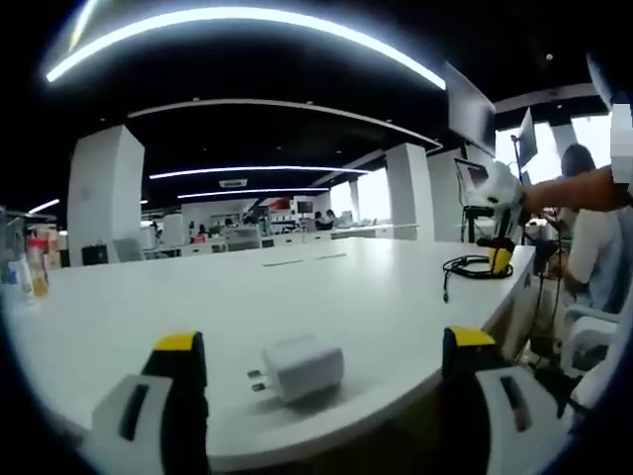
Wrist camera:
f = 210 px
how far between the point at (213, 313) and the point at (447, 196)
Measure in m.
5.47
I need to know which is nearer the camera, the point at (413, 231) or the point at (347, 69).
point at (347, 69)
Which object has the greater depth, the point at (447, 196) or the point at (377, 191)?
point at (377, 191)
Which one is more in the foreground, the point at (162, 359) or the point at (213, 313)?
point at (162, 359)
0.4 m — is the point at (233, 320) closer than that to the camera?
Yes
